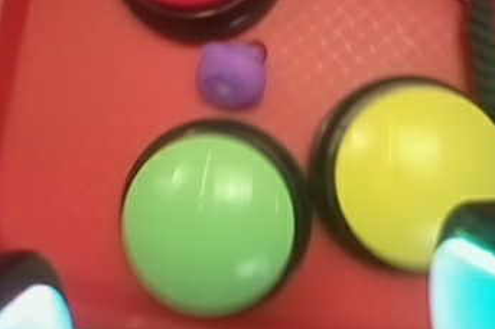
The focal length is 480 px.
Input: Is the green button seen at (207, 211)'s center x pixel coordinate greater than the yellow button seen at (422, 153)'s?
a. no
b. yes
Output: a
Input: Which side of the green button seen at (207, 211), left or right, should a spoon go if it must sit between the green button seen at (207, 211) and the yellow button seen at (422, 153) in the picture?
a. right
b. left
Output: a
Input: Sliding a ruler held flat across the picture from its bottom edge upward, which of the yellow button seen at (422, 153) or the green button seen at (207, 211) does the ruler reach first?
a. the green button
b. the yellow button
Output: a
